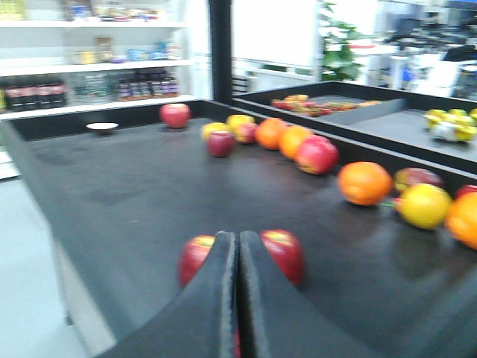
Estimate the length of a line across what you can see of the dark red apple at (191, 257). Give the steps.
True size: about 6.7 cm
Edge pixels: (179, 278), (205, 235)
Apparent size = sqrt((205 - 179)^2 + (278 - 235)^2) = 50 px
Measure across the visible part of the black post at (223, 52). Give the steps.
True size: about 7.3 cm
Edge pixels: (212, 52), (231, 52)
Apparent size = 231 - 212 = 19 px
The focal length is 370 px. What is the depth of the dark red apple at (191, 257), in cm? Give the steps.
Depth = focal length * true size / apparent size = 370 * 6.7 / 50 = 49.6 cm
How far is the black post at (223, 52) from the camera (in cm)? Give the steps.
Depth = focal length * true size / apparent size = 370 * 7.3 / 19 = 142.2 cm
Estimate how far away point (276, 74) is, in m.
2.130
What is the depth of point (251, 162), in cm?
101.7
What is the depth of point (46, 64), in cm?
279.7
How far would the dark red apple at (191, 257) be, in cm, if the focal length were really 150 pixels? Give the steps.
Depth = focal length * true size / apparent size = 150 * 6.7 / 50 = 20.1 cm
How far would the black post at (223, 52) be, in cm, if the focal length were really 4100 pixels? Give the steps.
Depth = focal length * true size / apparent size = 4100 * 7.3 / 19 = 1575.3 cm
